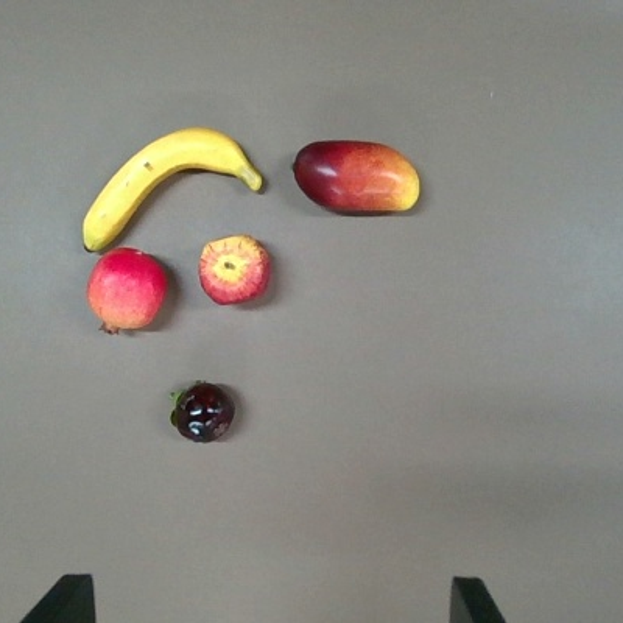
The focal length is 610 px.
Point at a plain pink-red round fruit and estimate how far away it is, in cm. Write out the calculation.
Location: (126, 287)
Edge pixels: (127, 248), (127, 329)
Size in the image = 329 - 248 = 81 px
True size: about 7.8 cm
Distance = focal length * true size / size in the image = 610 * 7.8 / 81 = 58.7 cm
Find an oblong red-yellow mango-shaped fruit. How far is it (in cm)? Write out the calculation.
Location: (344, 175)
Edge pixels: (295, 176), (418, 176)
Size in the image = 418 - 295 = 123 px
True size: about 11.7 cm
Distance = focal length * true size / size in the image = 610 * 11.7 / 123 = 58.0 cm
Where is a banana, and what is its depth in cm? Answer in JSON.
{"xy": [203, 148], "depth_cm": 58.0}
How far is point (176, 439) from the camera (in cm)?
65.0
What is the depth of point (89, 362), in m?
0.65
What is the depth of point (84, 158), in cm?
62.2
